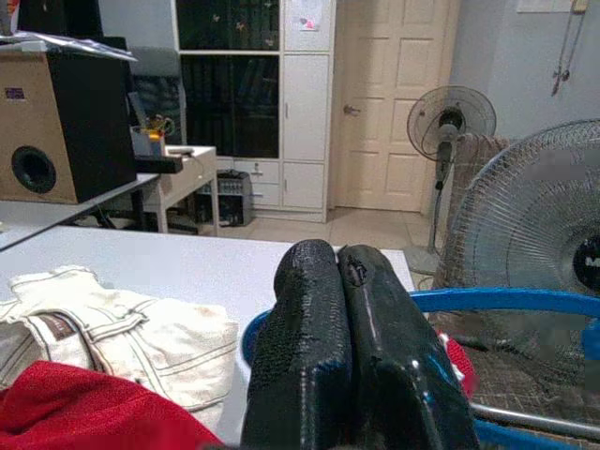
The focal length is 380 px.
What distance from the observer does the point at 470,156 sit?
1.005 metres

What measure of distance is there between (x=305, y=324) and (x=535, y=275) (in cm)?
74.4

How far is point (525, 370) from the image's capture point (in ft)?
2.714

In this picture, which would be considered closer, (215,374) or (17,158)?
(215,374)

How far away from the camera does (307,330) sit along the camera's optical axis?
61 mm

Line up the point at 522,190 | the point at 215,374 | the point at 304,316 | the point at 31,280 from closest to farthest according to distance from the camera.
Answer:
the point at 304,316, the point at 215,374, the point at 31,280, the point at 522,190

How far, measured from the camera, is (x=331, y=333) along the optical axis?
62 millimetres

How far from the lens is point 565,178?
0.634 meters

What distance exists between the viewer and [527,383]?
804mm

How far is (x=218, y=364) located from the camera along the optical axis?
1.161 feet

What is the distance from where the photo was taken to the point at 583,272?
64.2 centimetres

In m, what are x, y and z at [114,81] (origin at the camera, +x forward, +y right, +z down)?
(1.019, -0.495, -0.390)

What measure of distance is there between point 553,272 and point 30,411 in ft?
2.442

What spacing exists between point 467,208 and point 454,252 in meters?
0.102

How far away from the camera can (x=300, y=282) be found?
0.072 m

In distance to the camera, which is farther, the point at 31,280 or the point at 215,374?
the point at 31,280

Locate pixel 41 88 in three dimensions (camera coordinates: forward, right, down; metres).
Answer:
(0.843, -0.570, -0.305)

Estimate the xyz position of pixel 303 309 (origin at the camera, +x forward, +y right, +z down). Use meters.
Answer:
(0.065, 0.001, 0.014)

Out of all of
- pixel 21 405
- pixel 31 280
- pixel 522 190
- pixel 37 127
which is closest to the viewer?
pixel 21 405

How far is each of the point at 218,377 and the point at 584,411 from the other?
0.791 metres

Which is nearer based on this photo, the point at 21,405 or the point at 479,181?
the point at 21,405

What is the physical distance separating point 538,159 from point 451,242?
22.8cm

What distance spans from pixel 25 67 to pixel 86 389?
86.4 centimetres
